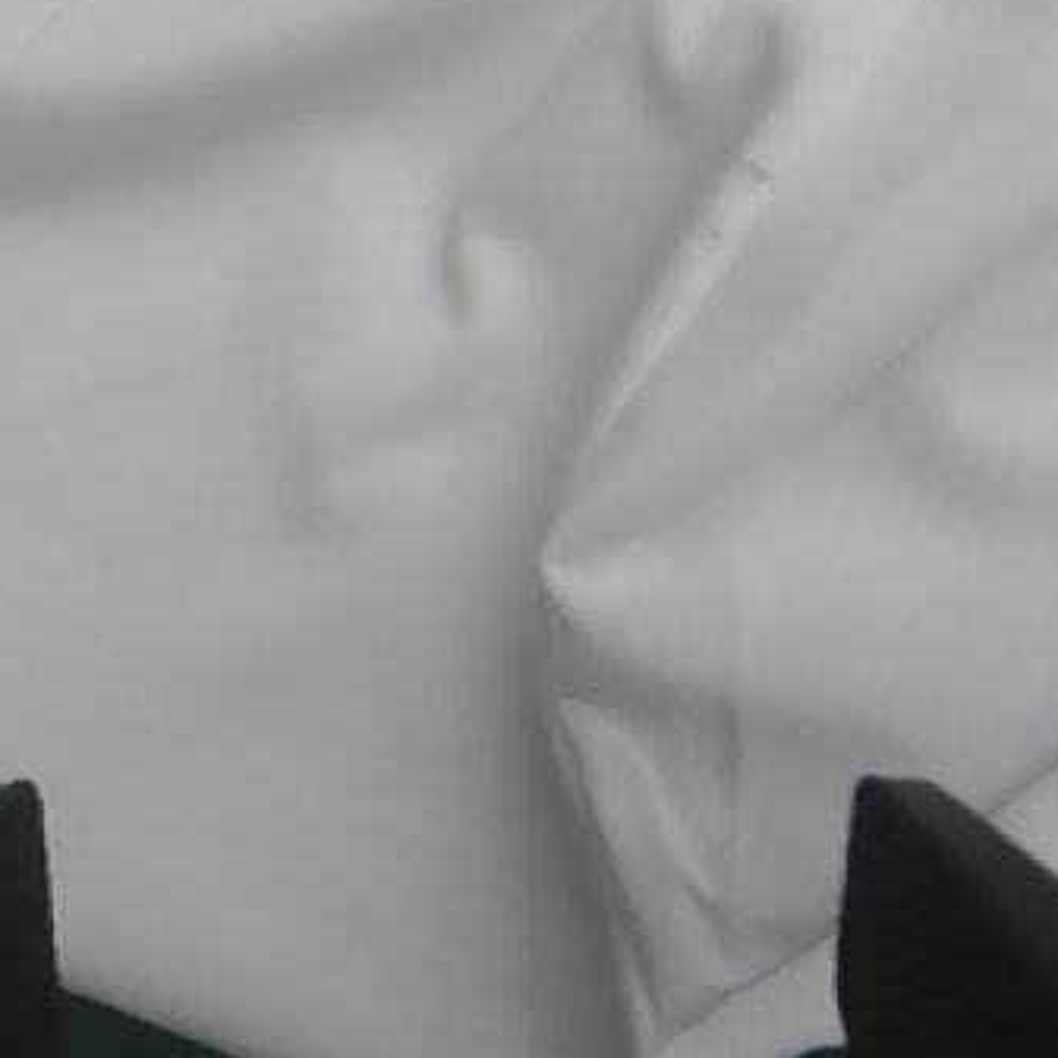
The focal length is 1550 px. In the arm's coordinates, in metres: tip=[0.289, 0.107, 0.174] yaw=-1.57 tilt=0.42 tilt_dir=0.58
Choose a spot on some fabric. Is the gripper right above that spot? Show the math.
Fabric: at (461, 354)
Spot straight below the gripper: (558, 747)
Offset right in the image: about -0.017 m
Offset up in the image: about 0.049 m
Image right, in the arm's axes = (cos(yaw), sin(yaw)) = (cos(-1.57), sin(-1.57)) = (0.001, -1.000)
Image up, in the arm's axes = (-sin(yaw), cos(yaw)) = (1.000, 0.001)
Move = offset right * image right + offset up * image up = -0.017 * (0.001, -1.000) + 0.049 * (1.000, 0.001) = (0.049, 0.017) m
Goal = tip + move = (0.289, 0.107) + (0.049, 0.017) = (0.338, 0.124) m
Distance to move = sqrt(0.049^2 + 0.017^2) = 0.052 m
Lined up (within 0.02 m)? 0.052 >= 0.02, so no
